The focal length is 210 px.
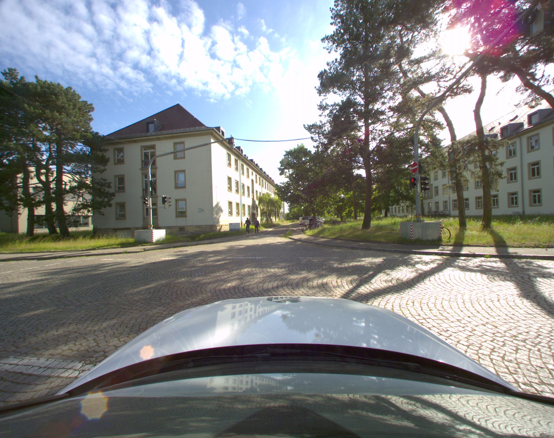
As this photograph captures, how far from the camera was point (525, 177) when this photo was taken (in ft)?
91.2

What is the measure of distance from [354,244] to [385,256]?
352 centimetres

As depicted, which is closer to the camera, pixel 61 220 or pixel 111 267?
pixel 111 267

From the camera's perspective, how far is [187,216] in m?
24.9

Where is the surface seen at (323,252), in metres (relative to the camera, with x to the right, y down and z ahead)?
(1.88, 1.50, 9.18)

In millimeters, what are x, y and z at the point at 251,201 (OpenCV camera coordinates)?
(-5675, -3133, 40034)

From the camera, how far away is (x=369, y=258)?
7.45 m

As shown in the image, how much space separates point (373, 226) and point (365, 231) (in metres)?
3.17

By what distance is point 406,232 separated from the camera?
11012 mm

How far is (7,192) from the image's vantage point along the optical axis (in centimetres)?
1758

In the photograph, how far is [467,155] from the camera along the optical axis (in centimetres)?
1178

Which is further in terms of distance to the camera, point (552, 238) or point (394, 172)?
point (394, 172)

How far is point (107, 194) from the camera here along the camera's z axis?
23239 millimetres

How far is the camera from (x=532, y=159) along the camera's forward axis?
88.3ft

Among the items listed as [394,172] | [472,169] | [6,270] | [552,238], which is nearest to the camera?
[6,270]

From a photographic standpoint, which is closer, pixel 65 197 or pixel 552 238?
pixel 552 238

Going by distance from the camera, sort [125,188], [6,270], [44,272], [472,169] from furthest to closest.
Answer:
[125,188] → [472,169] → [6,270] → [44,272]

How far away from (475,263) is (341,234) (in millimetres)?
8256

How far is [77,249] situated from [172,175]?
46.3 ft

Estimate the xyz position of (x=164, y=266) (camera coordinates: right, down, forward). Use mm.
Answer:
(-4032, 1676, 7210)

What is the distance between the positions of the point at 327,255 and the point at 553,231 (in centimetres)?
1071

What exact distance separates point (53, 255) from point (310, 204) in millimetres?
26324

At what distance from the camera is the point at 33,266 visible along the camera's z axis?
813 cm
